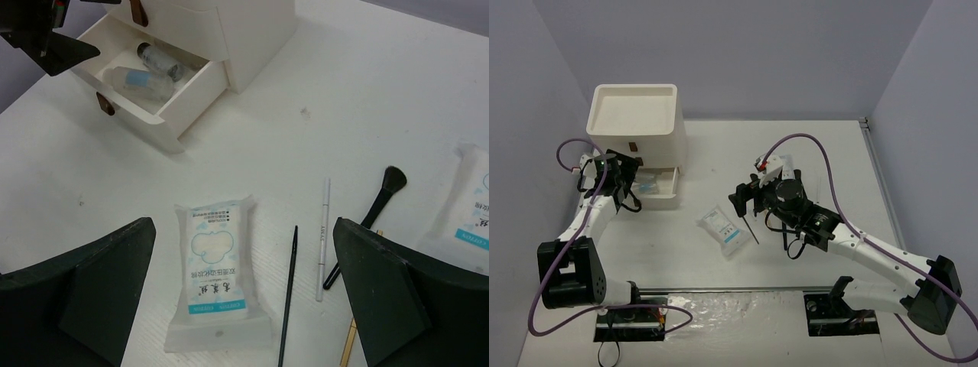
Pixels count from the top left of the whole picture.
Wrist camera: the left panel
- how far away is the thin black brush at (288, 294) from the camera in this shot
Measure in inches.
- 13.3 in
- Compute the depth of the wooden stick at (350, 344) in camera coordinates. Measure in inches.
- 12.2 in
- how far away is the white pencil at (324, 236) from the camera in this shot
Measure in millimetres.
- 362 mm
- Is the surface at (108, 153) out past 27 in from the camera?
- no
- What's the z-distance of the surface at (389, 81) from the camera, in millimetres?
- 443 mm
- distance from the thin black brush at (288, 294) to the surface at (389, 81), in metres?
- 0.339 m
